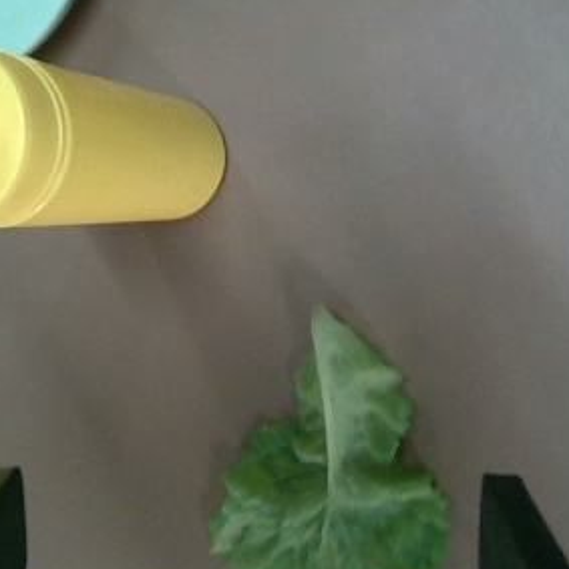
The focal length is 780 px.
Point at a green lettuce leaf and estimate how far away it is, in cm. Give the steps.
Position in the image: (330, 531)
Edge pixels: (247, 442), (444, 551)
Size in the image = sqrt((444 - 247)^2 + (551 - 442)^2) = 225 px
Physical size ≈ 11.0 cm
Depth = focal length * physical size / size in the image = 780 * 11.0 / 225 = 38.1 cm
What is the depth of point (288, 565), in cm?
38.6
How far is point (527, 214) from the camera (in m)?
0.365
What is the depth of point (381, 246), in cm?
38.5
